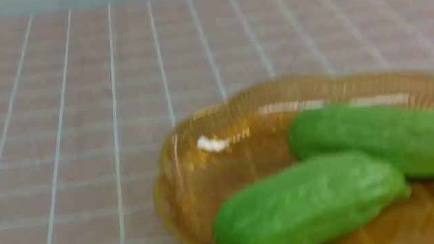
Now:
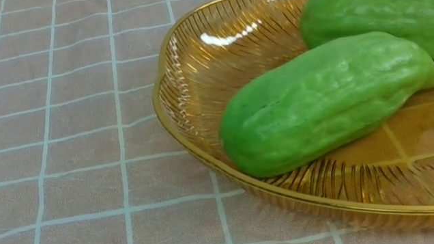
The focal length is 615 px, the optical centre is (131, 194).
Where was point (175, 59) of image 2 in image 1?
[174, 157]
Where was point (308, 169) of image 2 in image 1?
out of view
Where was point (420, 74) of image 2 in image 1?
[391, 192]
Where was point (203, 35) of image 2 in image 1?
[201, 138]
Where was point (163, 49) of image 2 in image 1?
[165, 148]
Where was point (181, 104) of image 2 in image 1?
[178, 198]
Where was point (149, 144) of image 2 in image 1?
[146, 230]
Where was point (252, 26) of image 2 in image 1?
[244, 132]
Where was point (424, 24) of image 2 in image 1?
[396, 143]
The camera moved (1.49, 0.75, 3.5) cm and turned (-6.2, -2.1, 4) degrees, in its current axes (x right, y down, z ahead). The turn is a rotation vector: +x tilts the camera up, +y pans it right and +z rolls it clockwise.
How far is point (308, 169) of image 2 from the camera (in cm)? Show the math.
Match in image 1: out of view, so can't triangulate
Estimated depth ~ 31.8 cm
